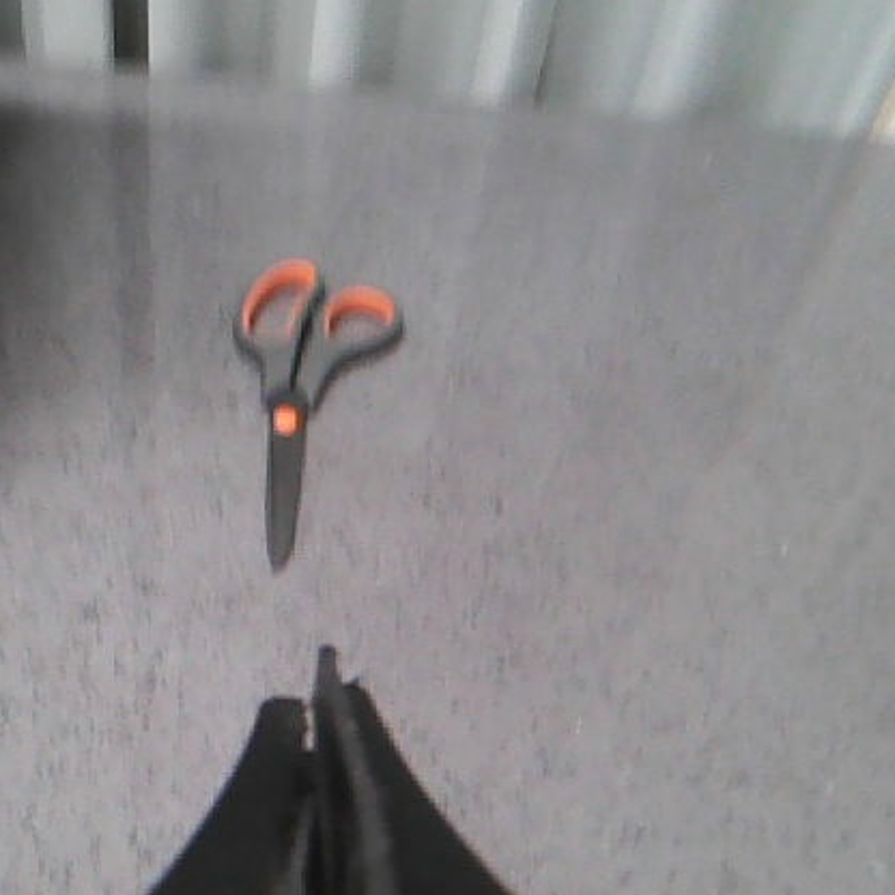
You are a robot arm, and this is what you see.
The gripper needs to line up with the scissors at <300, 332>; what side-to-side move does that take, in centimetres?
0.6 cm left.

Along the approach axis, how far is the scissors at <300, 332> ahead of the jaws, in centimetres?
Approx. 38.3 cm.

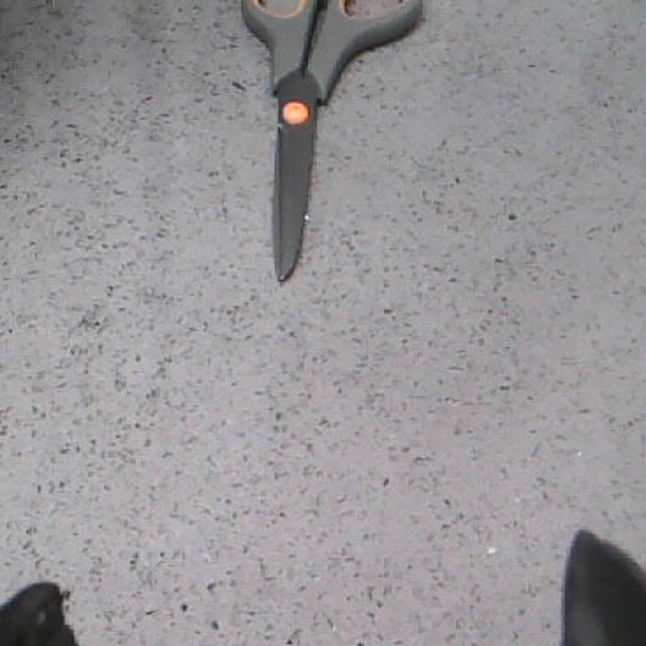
The gripper needs to line up with the scissors at <315, 39>; what side-to-side move does that take, in centimetres?
0.2 cm left.

Along the approach axis, how far is the scissors at <315, 39> ahead of the jaws, in centimetres?
Approx. 30.7 cm.

